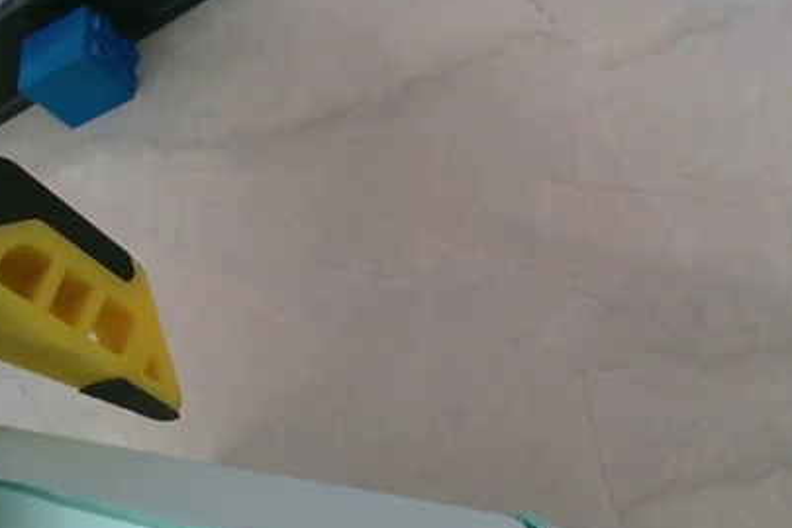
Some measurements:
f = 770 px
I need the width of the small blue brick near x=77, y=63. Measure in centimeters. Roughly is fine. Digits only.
5

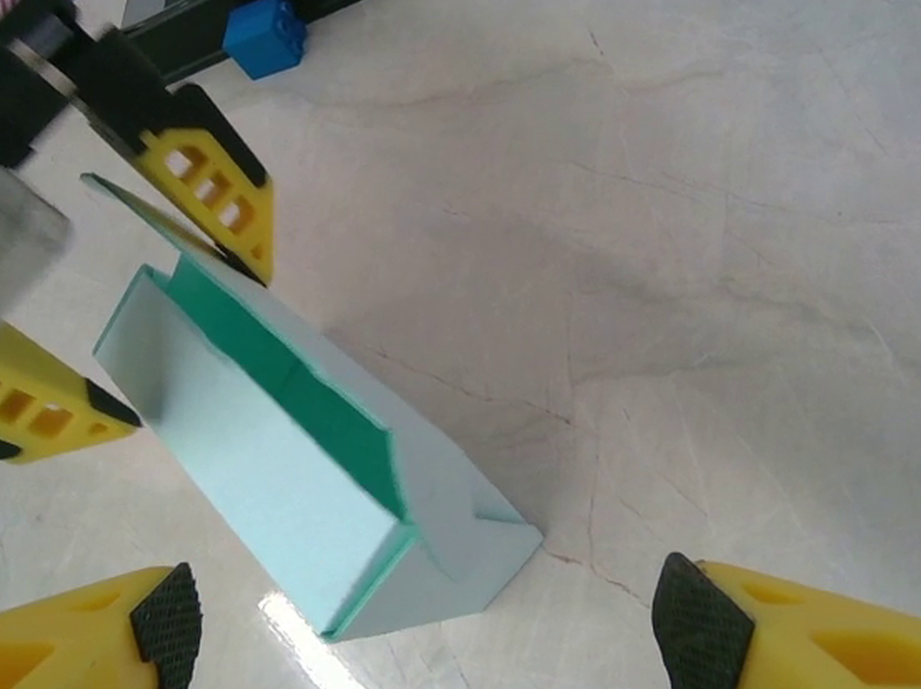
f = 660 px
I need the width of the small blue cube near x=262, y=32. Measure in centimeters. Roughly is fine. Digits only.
5

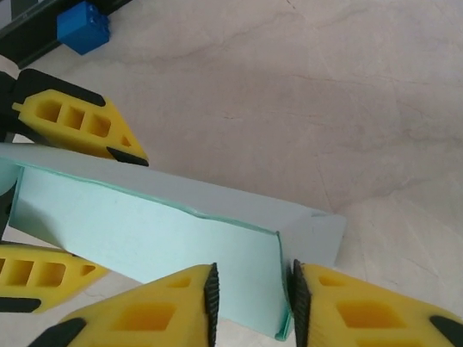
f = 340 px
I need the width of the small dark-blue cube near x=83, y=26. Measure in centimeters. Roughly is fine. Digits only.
5

